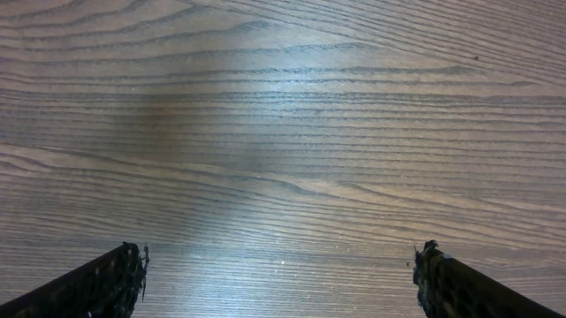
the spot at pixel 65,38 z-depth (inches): 8
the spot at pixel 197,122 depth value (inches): 9
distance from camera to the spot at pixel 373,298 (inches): 12
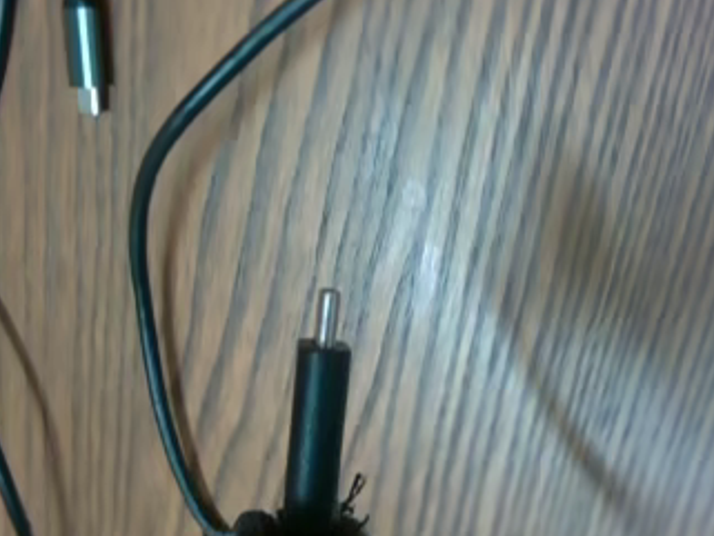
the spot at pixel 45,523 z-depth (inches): 9
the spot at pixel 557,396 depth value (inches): 7
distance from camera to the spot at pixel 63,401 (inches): 9
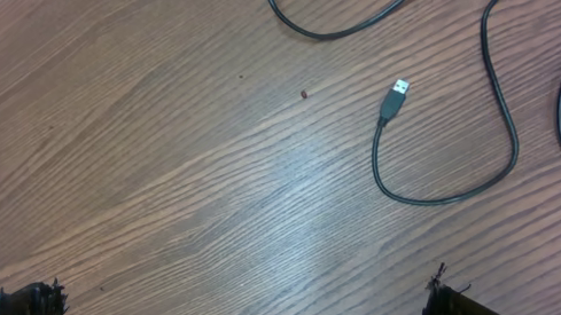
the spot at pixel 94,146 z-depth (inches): 17
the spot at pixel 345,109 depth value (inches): 15
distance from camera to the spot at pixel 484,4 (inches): 15
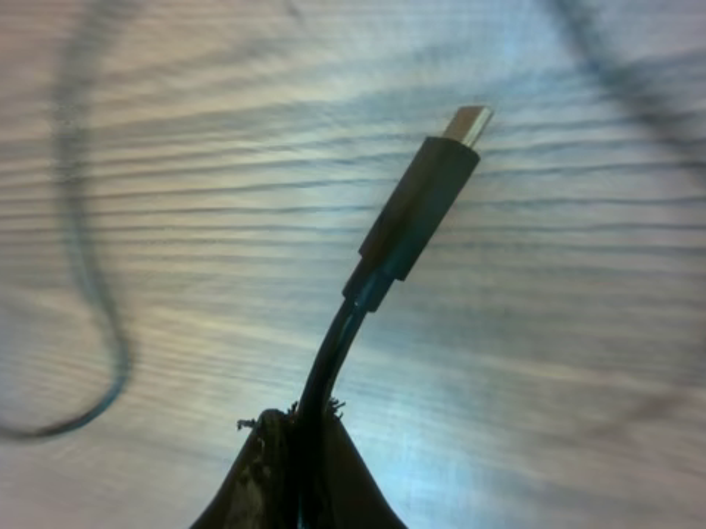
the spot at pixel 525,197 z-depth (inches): 7
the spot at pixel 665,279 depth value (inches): 7
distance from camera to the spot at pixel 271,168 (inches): 8
